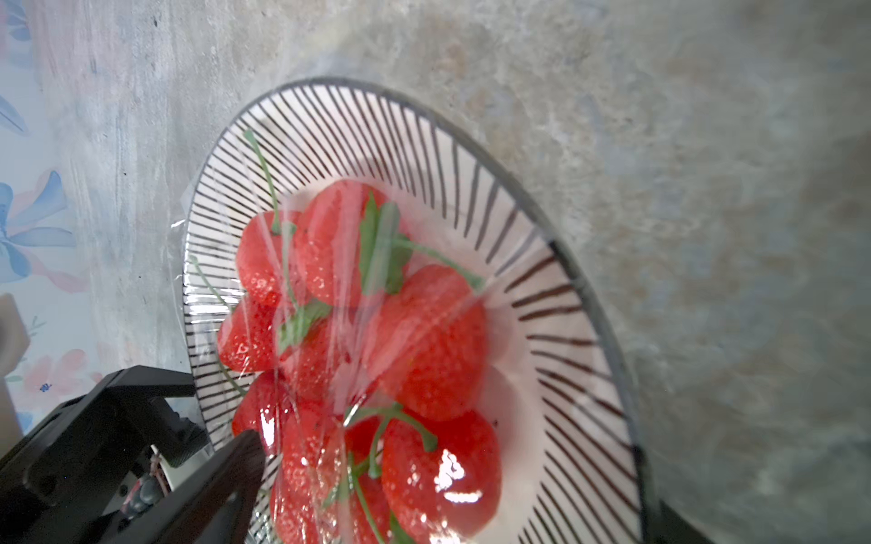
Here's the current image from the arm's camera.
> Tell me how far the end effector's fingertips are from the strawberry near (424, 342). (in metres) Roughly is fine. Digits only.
0.03
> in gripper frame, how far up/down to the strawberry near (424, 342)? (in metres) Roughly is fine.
up: 0.03
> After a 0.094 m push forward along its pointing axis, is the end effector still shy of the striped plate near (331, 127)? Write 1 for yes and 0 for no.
0
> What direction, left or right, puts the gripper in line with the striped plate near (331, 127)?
left
